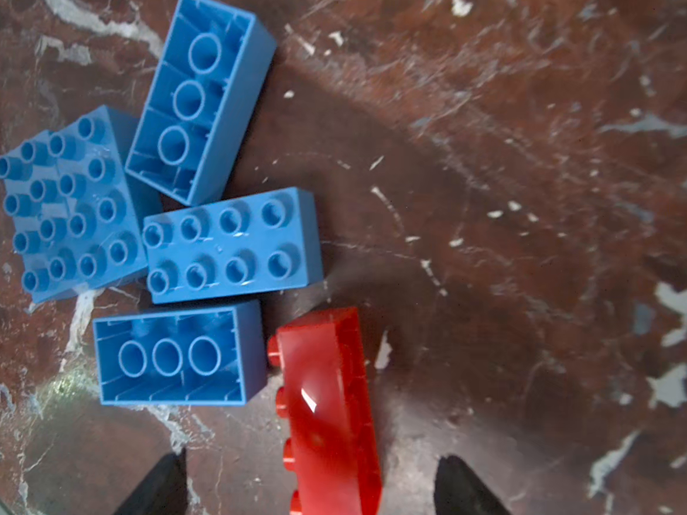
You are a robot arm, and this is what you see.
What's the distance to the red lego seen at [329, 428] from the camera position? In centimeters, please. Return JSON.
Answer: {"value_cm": 11.9}
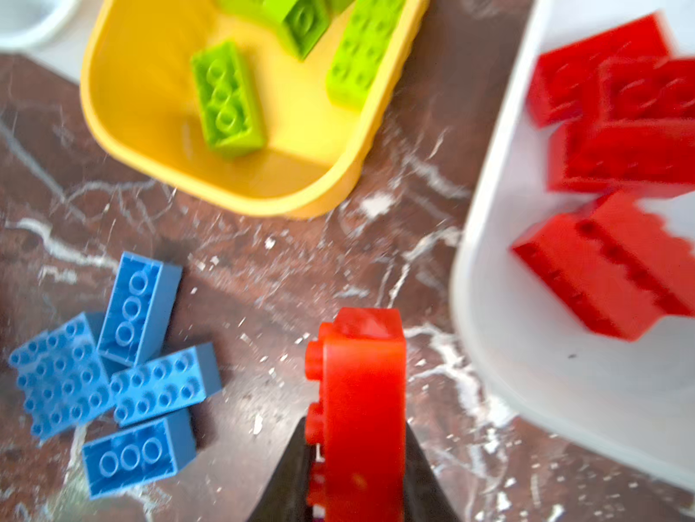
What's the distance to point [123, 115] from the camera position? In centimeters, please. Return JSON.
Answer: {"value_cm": 17.3}
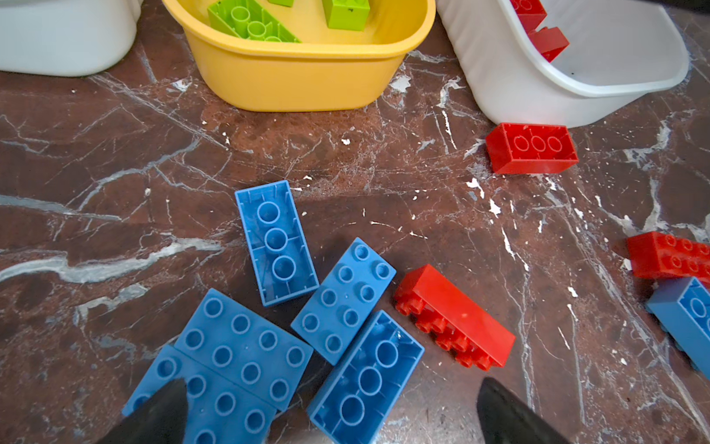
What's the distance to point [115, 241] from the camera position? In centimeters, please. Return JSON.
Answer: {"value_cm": 16.0}
